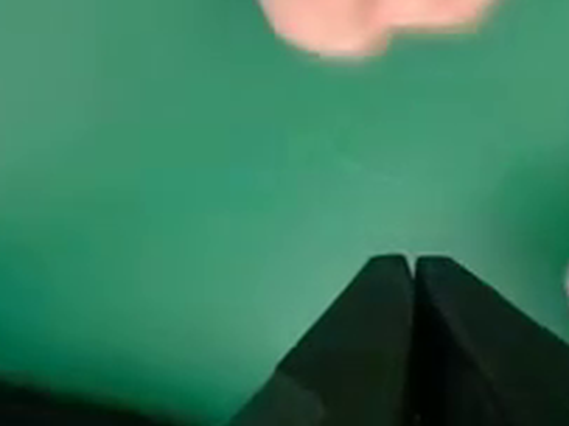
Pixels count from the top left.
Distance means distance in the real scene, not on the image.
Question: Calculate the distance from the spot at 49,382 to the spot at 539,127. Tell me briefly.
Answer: Straight line: 10.2 cm.

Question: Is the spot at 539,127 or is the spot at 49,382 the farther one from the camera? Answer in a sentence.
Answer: I'd go with the spot at 49,382.

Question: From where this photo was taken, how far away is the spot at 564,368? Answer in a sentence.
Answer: I'd say 7.5 cm.

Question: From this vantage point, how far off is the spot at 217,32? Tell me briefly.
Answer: 12.5 cm.

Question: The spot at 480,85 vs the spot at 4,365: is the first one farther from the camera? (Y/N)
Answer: N.

